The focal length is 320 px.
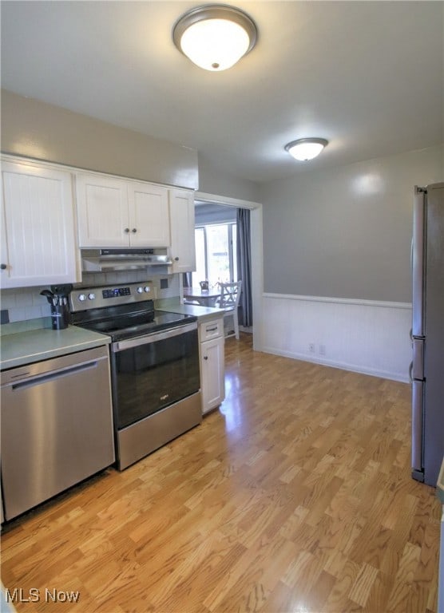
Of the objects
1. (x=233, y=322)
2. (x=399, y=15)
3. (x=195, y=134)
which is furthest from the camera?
(x=233, y=322)

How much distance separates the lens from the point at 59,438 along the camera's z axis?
6.28 ft

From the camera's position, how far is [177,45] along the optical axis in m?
1.55

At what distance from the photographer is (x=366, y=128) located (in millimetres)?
2639

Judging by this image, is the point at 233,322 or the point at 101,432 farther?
the point at 233,322

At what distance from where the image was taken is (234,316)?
18.2 feet

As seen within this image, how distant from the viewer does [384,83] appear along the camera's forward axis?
1.96 meters

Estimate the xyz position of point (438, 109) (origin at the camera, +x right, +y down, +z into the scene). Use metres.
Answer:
(1.56, -1.42, 2.35)

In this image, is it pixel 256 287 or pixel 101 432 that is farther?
pixel 256 287

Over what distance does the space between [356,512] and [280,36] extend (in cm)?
252

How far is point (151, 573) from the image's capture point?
1.53m

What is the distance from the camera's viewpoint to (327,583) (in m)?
1.46

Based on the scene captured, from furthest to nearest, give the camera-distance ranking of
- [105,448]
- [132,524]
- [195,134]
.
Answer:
[195,134], [105,448], [132,524]

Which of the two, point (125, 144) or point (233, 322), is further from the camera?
point (233, 322)

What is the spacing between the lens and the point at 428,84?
1995 millimetres

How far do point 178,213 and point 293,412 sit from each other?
2.12 m

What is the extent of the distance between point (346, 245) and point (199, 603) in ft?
11.6

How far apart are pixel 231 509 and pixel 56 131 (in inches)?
103

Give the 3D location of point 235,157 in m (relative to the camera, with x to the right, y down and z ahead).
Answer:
(0.14, -1.54, 3.35)

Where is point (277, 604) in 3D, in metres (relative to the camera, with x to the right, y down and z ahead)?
(0.24, 1.27, 1.38)

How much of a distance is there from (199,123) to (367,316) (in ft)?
9.05

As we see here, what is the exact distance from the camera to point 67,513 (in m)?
1.89

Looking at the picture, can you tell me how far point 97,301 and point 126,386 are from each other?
73cm
